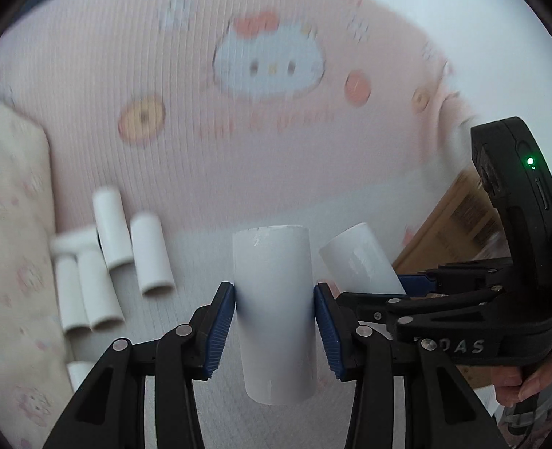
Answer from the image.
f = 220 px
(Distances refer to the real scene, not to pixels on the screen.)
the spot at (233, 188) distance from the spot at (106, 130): 203 millimeters
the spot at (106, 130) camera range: 214 millimeters
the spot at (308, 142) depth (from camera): 322 millimeters
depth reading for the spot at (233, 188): 308 millimeters
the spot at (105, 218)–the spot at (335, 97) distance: 387 millimeters
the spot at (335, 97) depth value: 310 millimeters
